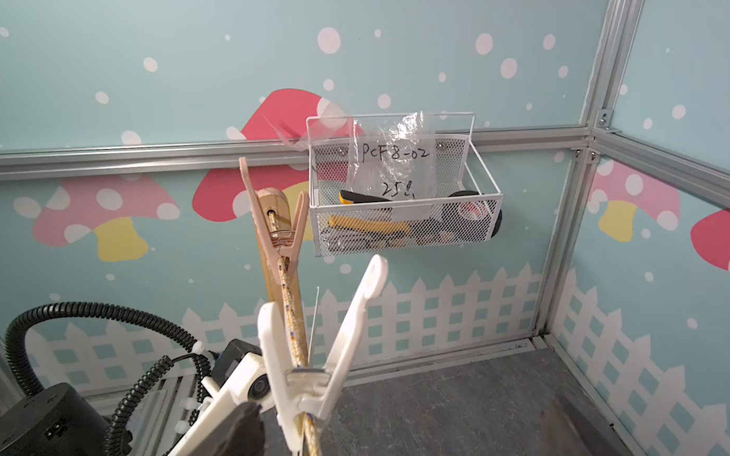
depth reading for the surface at (x=444, y=137) (cm) = 53.5
measured distance the surface at (x=321, y=147) to the surface at (x=478, y=55) (cm) = 27.4
range to the surface at (x=573, y=26) (cm) = 52.5
range to the surface at (x=321, y=147) (cm) = 51.7
